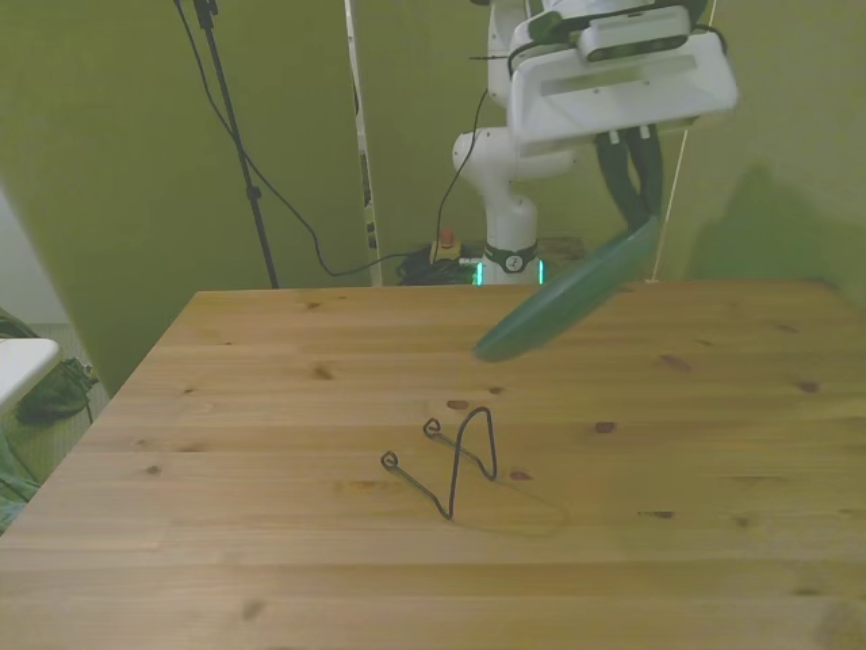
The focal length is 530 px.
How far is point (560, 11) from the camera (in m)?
0.45
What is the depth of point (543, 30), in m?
0.45
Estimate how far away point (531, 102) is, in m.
0.46
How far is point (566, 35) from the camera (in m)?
0.45
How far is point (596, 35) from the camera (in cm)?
45.7
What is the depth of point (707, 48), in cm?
45.7
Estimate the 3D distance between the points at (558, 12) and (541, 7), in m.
0.09
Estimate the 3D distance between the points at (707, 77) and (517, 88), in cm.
16.3
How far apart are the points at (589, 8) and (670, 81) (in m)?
0.09
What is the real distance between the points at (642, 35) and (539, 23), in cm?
9.1
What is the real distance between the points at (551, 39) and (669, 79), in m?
0.11
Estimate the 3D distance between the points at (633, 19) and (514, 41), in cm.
10.1
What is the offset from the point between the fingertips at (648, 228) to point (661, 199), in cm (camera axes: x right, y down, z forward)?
0.7, -2.3, -0.9
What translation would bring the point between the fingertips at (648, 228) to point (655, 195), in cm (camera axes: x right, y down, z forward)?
0.3, -2.6, -0.8
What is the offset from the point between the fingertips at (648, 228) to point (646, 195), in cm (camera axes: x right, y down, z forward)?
-0.3, -2.8, -0.2
